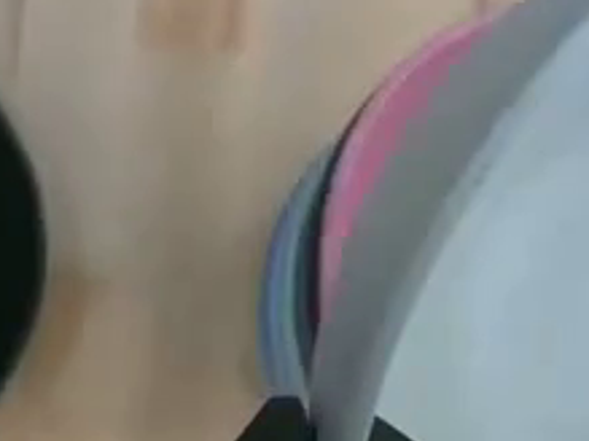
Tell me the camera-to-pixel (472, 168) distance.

The depth is 8.0 centimeters.

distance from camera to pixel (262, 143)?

Around 35.1 centimeters.

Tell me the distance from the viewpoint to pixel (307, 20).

36.3 centimeters.

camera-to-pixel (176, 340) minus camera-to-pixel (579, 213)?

The gap is 20.3 centimeters.

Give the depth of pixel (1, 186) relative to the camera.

Approximately 27.7 centimeters.

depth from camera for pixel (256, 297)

Roughly 34.0 centimeters.

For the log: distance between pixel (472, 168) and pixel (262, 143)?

My estimate is 27.4 centimeters.

